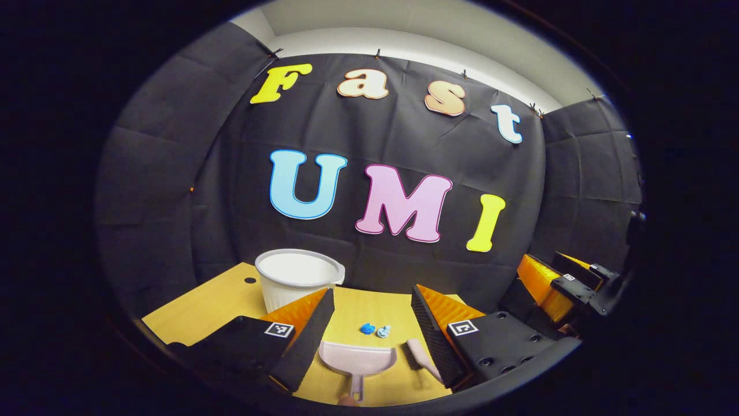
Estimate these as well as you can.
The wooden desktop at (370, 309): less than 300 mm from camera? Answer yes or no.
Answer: no
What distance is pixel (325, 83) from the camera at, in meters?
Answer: approximately 0.64 m
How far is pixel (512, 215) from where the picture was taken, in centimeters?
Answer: approximately 67 cm
